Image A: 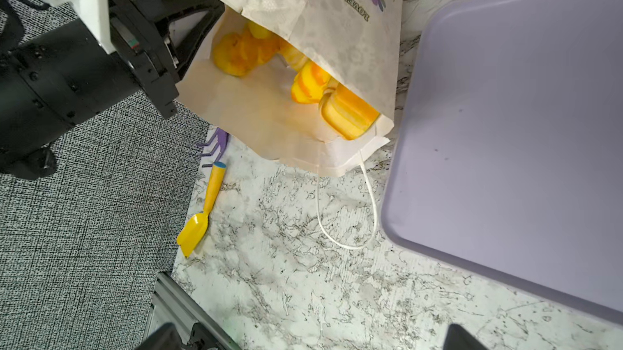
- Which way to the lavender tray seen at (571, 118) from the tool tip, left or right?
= right
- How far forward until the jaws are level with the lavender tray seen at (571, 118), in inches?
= 7
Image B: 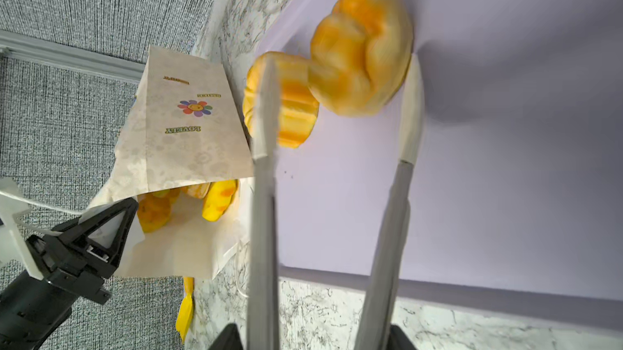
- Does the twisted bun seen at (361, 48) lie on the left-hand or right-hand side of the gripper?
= right
